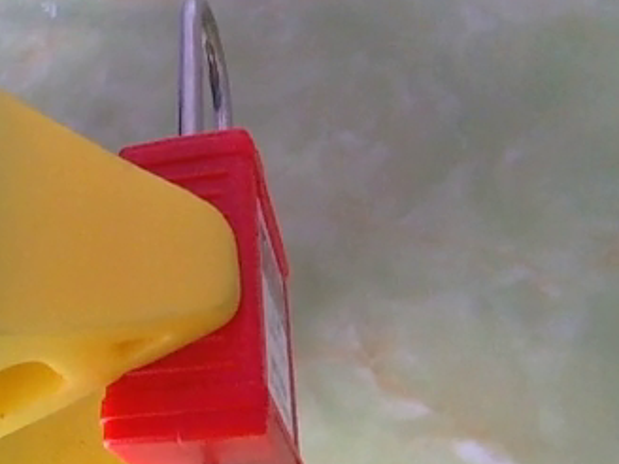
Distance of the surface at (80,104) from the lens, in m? It's about 0.276 metres away.
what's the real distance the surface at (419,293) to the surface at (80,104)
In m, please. Roughly 0.157 metres in a straight line.
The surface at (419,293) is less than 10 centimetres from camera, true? no
